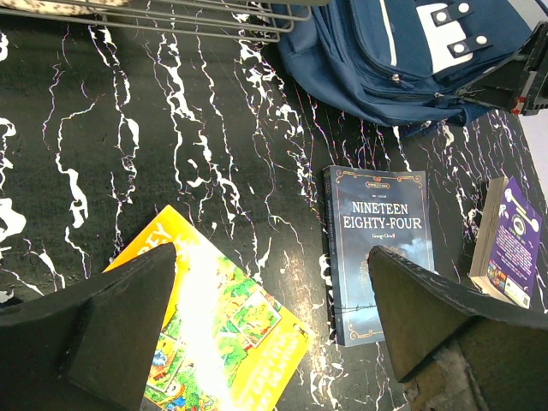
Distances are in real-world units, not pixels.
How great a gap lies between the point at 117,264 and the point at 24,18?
239 millimetres

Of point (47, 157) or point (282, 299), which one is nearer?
point (47, 157)

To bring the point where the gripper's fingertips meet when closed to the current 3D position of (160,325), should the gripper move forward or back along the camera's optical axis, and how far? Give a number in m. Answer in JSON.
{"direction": "back", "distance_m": 0.023}

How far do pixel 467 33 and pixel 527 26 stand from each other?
72 mm

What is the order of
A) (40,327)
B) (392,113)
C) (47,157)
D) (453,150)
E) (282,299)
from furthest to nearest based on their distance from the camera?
(453,150), (392,113), (282,299), (47,157), (40,327)

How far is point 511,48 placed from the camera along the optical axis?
445 mm

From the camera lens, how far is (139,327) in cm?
10.7

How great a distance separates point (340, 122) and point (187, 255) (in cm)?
27.6

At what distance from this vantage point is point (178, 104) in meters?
0.351

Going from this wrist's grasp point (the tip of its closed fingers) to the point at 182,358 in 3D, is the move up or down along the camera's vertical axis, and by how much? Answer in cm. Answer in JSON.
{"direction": "down", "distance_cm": 10.8}

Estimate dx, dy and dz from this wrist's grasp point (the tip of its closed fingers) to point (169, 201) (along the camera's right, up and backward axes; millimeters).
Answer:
(-102, 26, -177)

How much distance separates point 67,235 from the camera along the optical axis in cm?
28.1

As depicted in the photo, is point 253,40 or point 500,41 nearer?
point 253,40

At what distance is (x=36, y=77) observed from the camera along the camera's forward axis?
29.3 centimetres

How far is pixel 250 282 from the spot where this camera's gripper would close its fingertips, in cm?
18.0

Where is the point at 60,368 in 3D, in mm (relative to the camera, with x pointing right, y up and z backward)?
(-44, -33, -68)

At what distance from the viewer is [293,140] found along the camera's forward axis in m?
0.410

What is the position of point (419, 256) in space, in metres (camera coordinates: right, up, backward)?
(0.187, -0.062, -0.433)

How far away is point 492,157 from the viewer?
61.2 centimetres

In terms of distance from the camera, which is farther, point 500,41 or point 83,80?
point 500,41

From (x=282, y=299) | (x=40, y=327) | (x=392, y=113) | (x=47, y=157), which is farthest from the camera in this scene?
(x=392, y=113)

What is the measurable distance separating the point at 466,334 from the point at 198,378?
10.41 inches

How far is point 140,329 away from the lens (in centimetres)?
10.8

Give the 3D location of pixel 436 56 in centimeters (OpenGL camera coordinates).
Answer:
(23.3, 22.1, -47.8)

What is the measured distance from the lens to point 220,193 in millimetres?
352

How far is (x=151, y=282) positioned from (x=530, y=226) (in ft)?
2.233

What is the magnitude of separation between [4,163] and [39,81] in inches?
3.19
